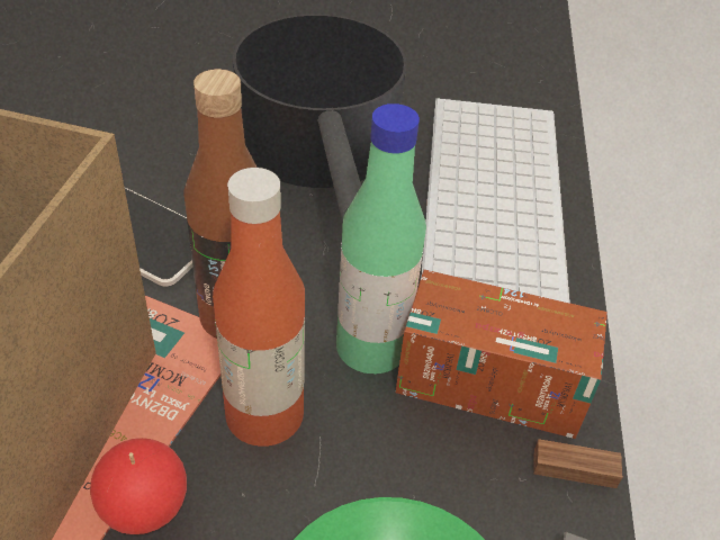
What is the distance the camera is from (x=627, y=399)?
170.9 cm

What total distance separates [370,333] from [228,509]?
165 millimetres

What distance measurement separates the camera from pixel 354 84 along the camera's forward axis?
933 mm

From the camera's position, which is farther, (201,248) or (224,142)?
(201,248)

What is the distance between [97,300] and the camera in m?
0.557

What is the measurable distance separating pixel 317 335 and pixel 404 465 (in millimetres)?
139

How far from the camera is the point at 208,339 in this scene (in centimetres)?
69.8

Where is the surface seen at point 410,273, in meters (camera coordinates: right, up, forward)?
(0.036, -0.003, 0.612)

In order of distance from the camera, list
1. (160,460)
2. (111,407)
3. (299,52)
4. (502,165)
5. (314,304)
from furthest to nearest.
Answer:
(299,52), (502,165), (314,304), (111,407), (160,460)

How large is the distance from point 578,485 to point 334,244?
306 mm

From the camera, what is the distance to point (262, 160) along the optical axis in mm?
840

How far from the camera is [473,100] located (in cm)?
95.9

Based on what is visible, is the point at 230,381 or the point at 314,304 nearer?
the point at 230,381

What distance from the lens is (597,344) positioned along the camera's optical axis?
61.9 cm

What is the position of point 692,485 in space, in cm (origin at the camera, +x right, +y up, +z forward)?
(62.0, -40.2, 158.1)

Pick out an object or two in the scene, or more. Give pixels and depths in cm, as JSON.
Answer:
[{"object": "pot", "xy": [316, 79], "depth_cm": 93.9}, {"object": "box", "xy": [502, 353], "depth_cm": 60.8}, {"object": "bottle", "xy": [381, 248], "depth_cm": 58.5}, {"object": "keyboard", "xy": [496, 198], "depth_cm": 82.3}]

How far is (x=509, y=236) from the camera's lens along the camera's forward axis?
0.782 metres

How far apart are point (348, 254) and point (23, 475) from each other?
25.5 centimetres
